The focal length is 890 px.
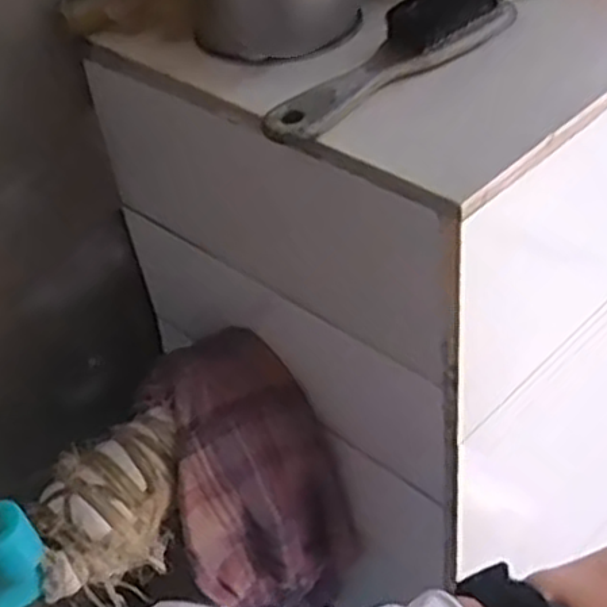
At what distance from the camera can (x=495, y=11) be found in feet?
1.47

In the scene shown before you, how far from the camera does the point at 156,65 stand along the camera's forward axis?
1.545ft

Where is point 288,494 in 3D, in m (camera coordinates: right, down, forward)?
(-0.009, 0.116, 0.552)

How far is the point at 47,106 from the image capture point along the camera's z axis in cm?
51.9

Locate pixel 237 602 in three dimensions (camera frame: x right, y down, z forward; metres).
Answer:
(-0.042, 0.187, 0.570)

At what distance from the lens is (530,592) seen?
1.050ft

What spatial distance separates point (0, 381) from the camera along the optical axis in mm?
597

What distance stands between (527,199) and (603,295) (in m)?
0.11

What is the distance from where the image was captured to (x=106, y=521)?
0.49 m

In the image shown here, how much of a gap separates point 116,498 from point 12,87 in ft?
0.78

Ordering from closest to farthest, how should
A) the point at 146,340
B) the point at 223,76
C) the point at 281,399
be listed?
the point at 223,76 → the point at 281,399 → the point at 146,340

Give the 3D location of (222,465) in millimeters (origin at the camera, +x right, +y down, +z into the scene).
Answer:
(-47, 93, 517)

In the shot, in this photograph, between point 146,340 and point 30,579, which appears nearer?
point 30,579

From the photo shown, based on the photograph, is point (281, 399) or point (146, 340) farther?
point (146, 340)

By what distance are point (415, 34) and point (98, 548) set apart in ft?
1.03

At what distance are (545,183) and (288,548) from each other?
0.34m

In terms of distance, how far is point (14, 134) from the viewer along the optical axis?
0.52 m

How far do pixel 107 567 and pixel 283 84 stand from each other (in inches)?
10.79

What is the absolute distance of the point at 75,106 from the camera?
1.735 feet

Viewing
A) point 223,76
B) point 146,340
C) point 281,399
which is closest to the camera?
point 223,76

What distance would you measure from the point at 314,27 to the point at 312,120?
0.10 m

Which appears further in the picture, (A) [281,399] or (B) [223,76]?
(A) [281,399]

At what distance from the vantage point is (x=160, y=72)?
46.8cm
